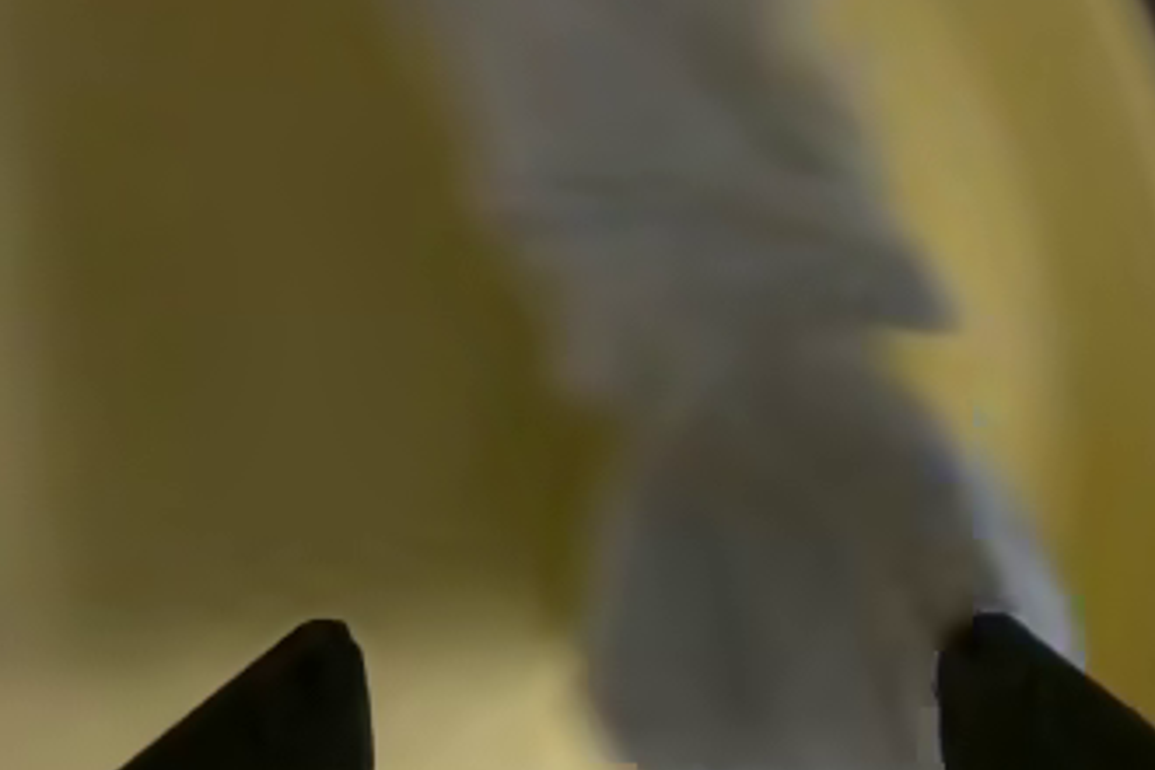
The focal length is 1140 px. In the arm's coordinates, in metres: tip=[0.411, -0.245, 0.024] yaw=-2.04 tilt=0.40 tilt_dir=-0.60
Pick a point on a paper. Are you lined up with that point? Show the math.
Paper: at (705, 344)
Spot straight below the gripper: (624, 597)
Error right in the image ~ 0.007 m
Error up in the image ~ 0.026 m
Image right, in the arm's axes = (cos(yaw), sin(yaw)) = (cos(-2.04), sin(-2.04)) = (-0.452, -0.892)
Image up, in the arm's axes = (-sin(yaw), cos(yaw)) = (0.892, -0.452)
Move = error right * image right + error up * image up = 0.007 * (-0.452, -0.892) + 0.026 * (0.892, -0.452) = (0.020, -0.018) m
Goal = tip + move = (0.411, -0.245) + (0.020, -0.018) = (0.431, -0.263) m
Distance to move = sqrt(0.020**2 + (-0.018)**2) = 0.027 m
Lined up (within 0.02 m)? 0.027 >= 0.02, so no
